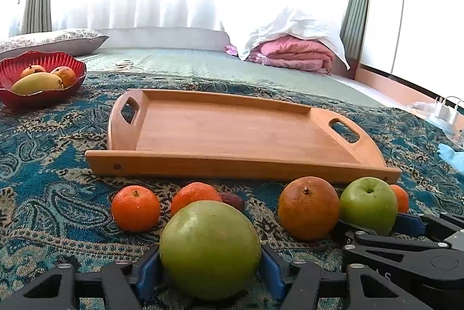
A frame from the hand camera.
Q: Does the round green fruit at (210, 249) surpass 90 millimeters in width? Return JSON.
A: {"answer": false}
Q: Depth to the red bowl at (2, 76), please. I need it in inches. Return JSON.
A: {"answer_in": 14.8}
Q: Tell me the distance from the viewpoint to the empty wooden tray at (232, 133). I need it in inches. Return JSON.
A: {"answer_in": 13.7}
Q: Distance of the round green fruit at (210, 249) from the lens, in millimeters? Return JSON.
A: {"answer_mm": 120}
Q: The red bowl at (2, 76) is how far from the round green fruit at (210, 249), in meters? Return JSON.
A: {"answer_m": 0.563}
